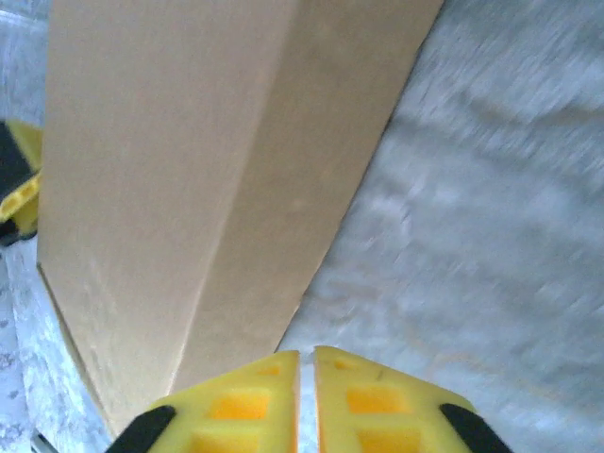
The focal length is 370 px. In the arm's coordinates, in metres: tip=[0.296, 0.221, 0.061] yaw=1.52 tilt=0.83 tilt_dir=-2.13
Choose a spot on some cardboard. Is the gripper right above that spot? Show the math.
Cardboard: at (214, 127)
Spot straight below the gripper: (397, 322)
Gap right in the picture ~ -0.024 m
Gap up in the picture ~ 0.062 m
Picture right, in the arm's axes = (cos(yaw), sin(yaw)) = (cos(1.52), sin(1.52)) = (0.051, 0.999)
Picture up, in the arm's axes = (-sin(yaw), cos(yaw)) = (-0.999, 0.051)
Move = gap right * picture right + gap up * picture up = -0.024 * (0.051, 0.999) + 0.062 * (-0.999, 0.051) = (-0.063, -0.021) m
Target = tip + move = (0.296, 0.221) + (-0.063, -0.021) = (0.233, 0.200) m
Distance to move = sqrt((-0.063)**2 + (-0.021)**2) = 0.066 m
Lined up (within 0.02 m)? 0.066 >= 0.02, so no
